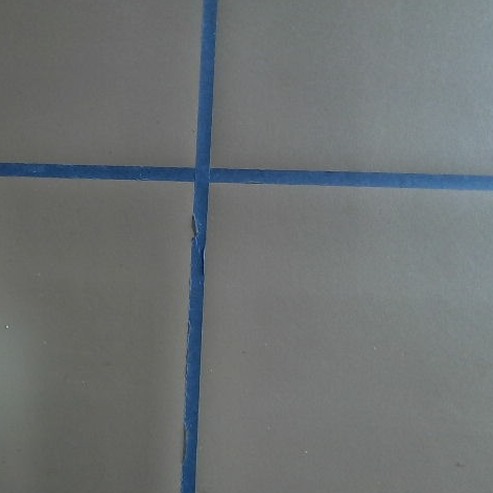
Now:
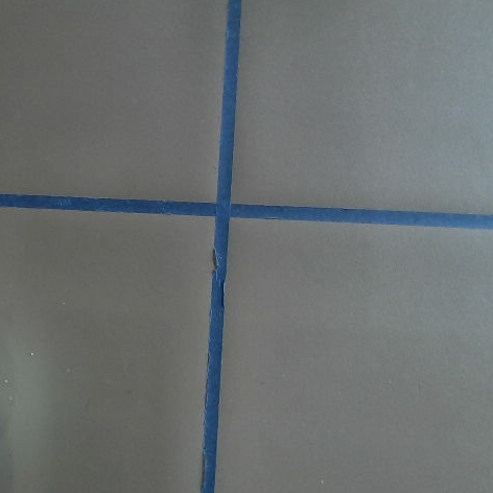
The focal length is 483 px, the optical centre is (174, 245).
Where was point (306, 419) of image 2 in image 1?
[289, 389]
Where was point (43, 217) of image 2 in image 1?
[16, 185]
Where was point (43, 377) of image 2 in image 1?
[19, 350]
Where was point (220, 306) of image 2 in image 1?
[200, 274]
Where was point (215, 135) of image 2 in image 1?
[193, 96]
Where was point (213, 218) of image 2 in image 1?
[192, 184]
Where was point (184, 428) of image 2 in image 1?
[164, 400]
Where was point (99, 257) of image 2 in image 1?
[75, 225]
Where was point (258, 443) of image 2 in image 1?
[240, 414]
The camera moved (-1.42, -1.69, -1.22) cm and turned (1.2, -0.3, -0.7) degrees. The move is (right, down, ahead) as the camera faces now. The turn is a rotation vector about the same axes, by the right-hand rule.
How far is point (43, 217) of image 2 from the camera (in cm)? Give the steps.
Same point in image 1: (16, 185)
Lens distortion: small
Corrected for the turn = (16, 185) rotated by (-1.2, 0.3, 0.7) degrees = (20, 193)
Parallax in y = 193 − 217 = -24 px
Pixels from centre = 193 − 245 = -52 px
Depth = (focal length × move down − pixels from centre × move ahead) / parallax = (483 × (-1.69) − (-52) × (-1.22)) / (-24) = (-816.27 − 63.44) / (-24) = -879.71 / (-24) = 36.7 cm
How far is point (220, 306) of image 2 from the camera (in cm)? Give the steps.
Same point in image 1: (200, 274)
Lens distortion: small
Corrected for the turn = (200, 274) rotated by (-1.2, 0.3, 0.7) degrees = (202, 285)
Parallax in y = 285 − 306 = -21 px
Pixels from centre = 285 − 245 = 40 px
Depth = (focal length × move down − pixels from centre × move ahead) / parallax = (483 × (-1.69) − 40 × (-1.22)) / (-21) = (-816.27 − (-48.8)) / (-21) = -767.47 / (-21) = 36.5 cm
